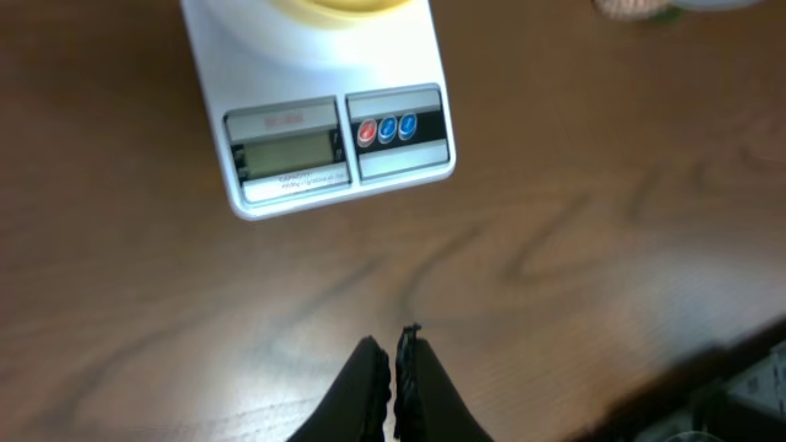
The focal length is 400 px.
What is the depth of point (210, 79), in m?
0.22
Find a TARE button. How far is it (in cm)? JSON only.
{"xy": [408, 127], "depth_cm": 26.8}
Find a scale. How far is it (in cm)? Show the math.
Location: (326, 92)
Edge pixels: (207, 112), (440, 62)
Apparent span = sqrt((440 - 207)^2 + (112 - 62)^2) = 238 px
True span ≈ 15.2 cm
Depth = focal length * true span / apparent span = 400 * 15.2 / 238 = 25.5 cm
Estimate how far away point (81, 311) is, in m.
0.22
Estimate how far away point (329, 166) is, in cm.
25.3
